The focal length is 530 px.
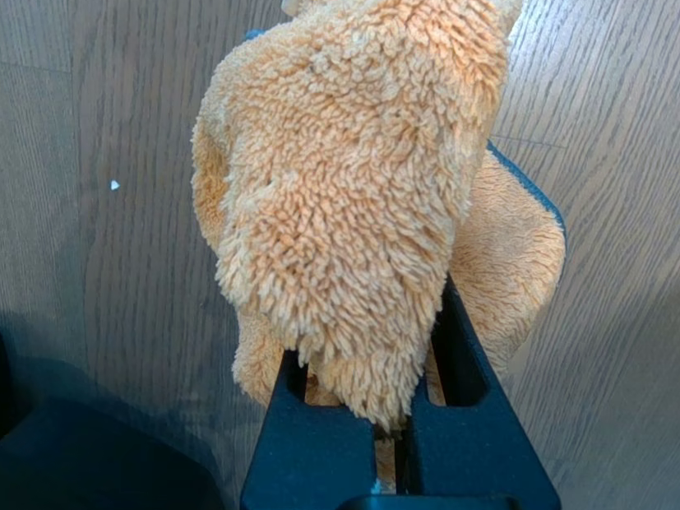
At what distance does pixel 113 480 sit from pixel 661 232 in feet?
1.643

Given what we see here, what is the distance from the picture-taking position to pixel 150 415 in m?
0.517

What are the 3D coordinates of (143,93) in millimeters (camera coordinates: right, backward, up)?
(-147, -391, 120)

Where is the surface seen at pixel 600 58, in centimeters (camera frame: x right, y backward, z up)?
(18.5, -37.9, 13.9)

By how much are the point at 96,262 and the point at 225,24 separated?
8.96 inches

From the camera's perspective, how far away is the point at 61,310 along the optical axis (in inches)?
18.52

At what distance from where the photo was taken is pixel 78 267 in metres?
0.453

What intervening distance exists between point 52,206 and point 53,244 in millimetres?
35

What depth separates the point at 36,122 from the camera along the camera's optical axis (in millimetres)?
402

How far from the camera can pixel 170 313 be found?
0.469m

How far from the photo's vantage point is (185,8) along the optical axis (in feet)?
1.200

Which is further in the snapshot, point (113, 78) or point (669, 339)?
point (669, 339)

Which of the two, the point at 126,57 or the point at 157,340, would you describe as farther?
the point at 157,340

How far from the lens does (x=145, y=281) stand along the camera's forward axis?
45.6 cm

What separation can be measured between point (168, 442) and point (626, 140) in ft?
1.622

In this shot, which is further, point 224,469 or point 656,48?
point 224,469

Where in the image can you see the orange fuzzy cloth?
(358, 167)

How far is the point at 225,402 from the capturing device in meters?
0.509
